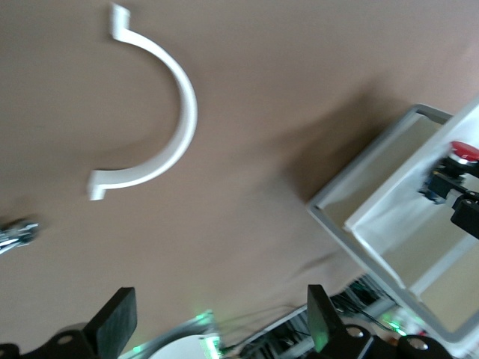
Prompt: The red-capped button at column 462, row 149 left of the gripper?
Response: no

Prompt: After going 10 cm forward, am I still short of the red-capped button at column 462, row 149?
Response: yes

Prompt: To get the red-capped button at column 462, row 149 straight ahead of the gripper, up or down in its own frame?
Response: up

